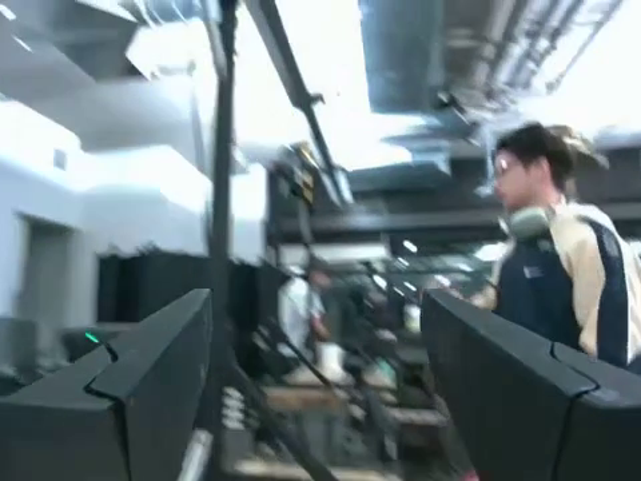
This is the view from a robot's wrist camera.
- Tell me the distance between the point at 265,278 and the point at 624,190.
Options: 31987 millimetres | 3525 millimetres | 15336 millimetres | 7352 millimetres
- 3525 millimetres
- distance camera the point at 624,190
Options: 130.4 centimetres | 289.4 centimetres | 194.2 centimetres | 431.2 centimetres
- 431.2 centimetres
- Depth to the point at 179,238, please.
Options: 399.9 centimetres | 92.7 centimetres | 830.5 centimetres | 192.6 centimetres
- 399.9 centimetres
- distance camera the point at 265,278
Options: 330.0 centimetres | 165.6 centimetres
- 330.0 centimetres
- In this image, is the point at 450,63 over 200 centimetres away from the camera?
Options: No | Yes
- Yes
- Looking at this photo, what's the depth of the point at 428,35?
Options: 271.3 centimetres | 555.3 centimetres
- 271.3 centimetres
